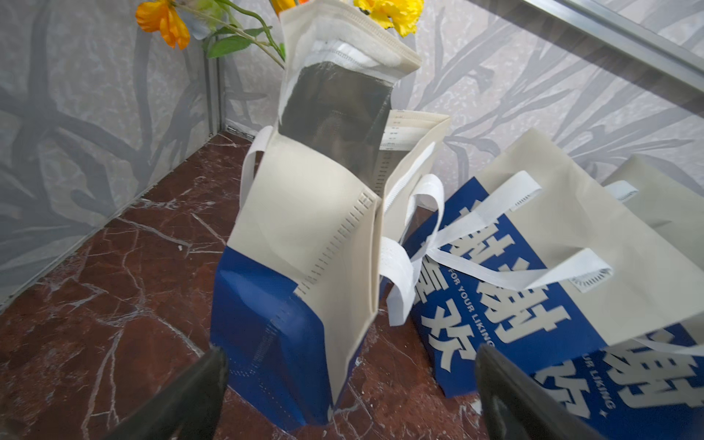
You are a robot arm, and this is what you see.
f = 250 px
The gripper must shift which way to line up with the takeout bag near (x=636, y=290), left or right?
right
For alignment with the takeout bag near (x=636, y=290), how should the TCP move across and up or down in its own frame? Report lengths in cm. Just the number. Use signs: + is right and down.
[22.9, 4.8]
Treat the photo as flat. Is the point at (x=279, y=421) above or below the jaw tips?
below
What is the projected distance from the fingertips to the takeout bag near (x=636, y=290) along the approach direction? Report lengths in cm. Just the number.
8.9
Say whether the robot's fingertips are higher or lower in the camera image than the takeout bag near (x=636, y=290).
lower
